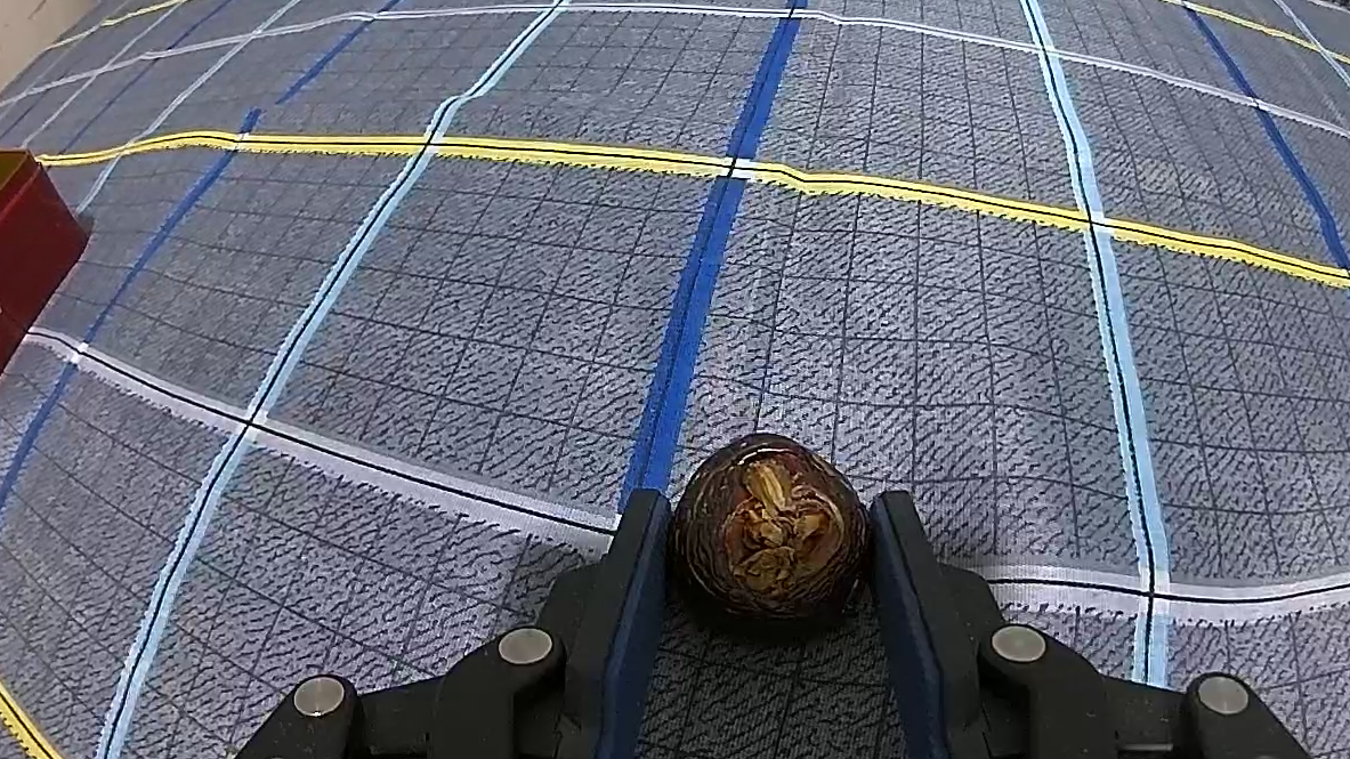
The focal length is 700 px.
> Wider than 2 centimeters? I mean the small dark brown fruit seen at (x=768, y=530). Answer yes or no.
Yes
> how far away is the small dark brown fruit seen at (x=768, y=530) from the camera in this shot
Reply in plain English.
Seen from the camera, the small dark brown fruit seen at (x=768, y=530) lies at a depth of 4.2 inches.
